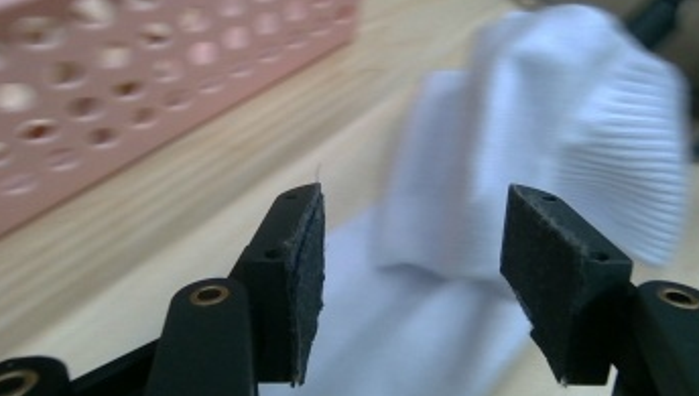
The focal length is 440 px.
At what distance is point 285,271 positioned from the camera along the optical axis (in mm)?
73

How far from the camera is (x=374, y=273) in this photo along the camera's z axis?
0.17 metres

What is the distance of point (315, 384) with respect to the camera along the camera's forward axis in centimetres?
14.8

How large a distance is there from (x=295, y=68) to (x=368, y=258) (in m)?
0.10

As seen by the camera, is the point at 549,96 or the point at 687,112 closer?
the point at 549,96

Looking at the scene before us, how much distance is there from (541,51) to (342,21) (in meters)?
0.11

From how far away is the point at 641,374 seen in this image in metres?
0.06

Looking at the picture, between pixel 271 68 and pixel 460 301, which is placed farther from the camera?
pixel 271 68

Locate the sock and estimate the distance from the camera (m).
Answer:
(557, 141), 0.146 m

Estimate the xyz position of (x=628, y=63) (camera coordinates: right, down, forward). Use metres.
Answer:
(0.092, -0.044, 0.139)

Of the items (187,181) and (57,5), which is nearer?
(57,5)

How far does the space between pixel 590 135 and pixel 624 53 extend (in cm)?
2.8

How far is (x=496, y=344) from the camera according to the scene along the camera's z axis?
6.21 inches

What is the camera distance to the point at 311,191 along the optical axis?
9.9 cm

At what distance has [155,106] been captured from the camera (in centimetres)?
17.1

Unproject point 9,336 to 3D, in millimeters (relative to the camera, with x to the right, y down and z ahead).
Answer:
(-111, 45, 150)

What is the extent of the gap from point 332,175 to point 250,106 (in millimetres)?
53

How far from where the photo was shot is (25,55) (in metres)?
0.13
